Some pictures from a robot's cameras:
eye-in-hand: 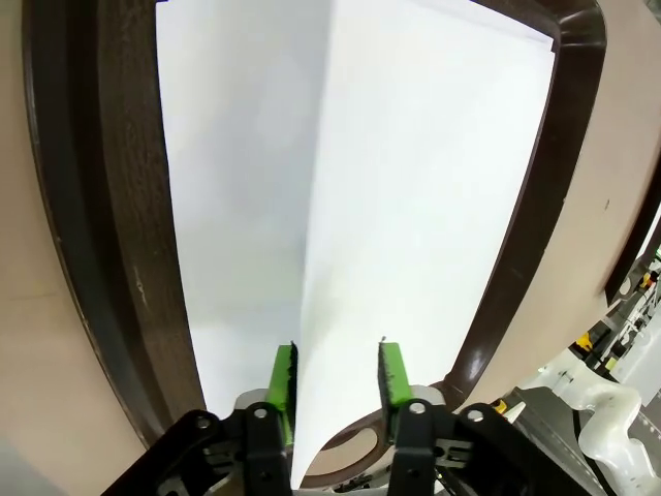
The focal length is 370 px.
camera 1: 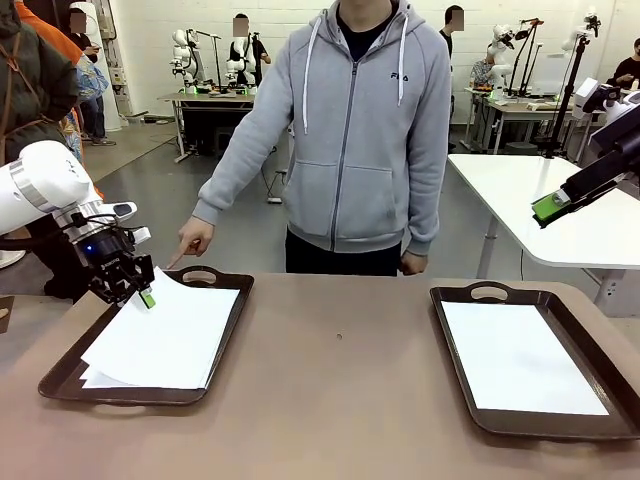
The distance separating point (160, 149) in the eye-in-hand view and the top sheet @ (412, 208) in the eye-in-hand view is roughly 11.9 cm.
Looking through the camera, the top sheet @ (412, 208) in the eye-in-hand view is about 18.0 cm away.
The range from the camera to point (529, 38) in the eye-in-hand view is 16.4 cm.
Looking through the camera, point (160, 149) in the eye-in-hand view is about 11.5 cm away.
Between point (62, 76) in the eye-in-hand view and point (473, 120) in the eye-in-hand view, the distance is 17.9 cm.
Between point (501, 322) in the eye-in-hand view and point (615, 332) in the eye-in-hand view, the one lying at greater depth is point (615, 332) in the eye-in-hand view.
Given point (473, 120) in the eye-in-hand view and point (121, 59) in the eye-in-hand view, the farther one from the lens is point (473, 120) in the eye-in-hand view.
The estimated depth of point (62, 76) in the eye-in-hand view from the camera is 7.9 cm.
